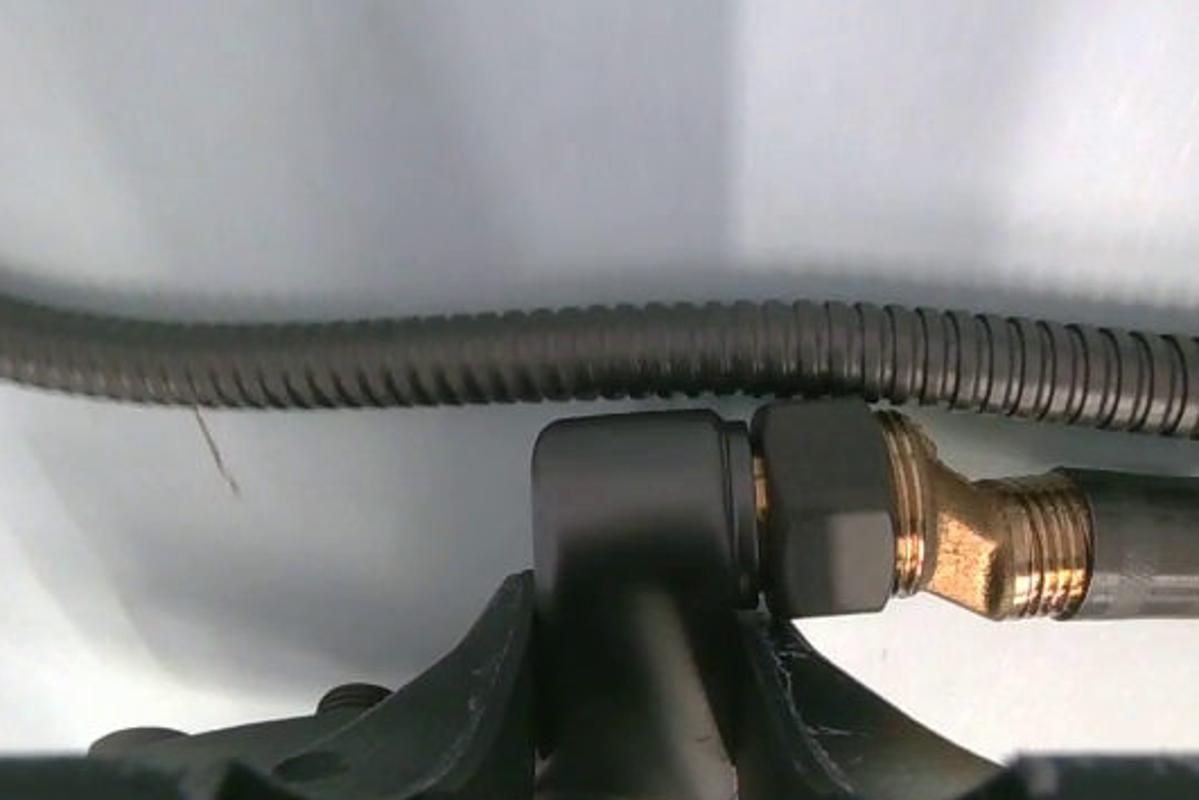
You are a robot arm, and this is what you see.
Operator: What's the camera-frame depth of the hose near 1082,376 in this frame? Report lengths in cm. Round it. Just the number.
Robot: 11
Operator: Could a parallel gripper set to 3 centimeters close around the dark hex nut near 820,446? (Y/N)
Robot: Y.
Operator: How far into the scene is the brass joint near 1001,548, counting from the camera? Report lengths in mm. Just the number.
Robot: 108
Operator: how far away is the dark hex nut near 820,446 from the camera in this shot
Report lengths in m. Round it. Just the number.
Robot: 0.11
